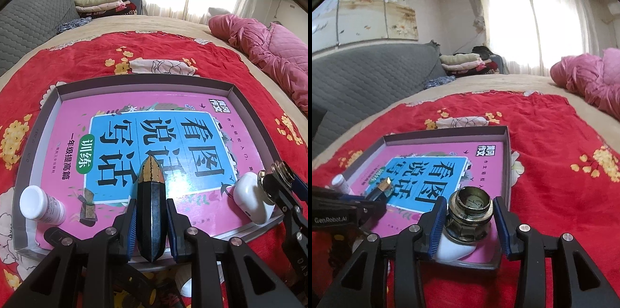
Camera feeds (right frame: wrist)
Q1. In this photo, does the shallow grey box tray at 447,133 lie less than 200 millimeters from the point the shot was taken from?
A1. No

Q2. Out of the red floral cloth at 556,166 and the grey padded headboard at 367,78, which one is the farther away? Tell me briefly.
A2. The grey padded headboard is more distant.

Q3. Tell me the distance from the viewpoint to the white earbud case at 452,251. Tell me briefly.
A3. That's 99 millimeters.

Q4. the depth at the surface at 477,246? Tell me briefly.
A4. The depth is 113 millimeters.

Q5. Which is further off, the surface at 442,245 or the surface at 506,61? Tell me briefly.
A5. The surface at 506,61 lies farther out.

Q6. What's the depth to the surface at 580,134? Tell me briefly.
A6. It's 256 millimeters away.

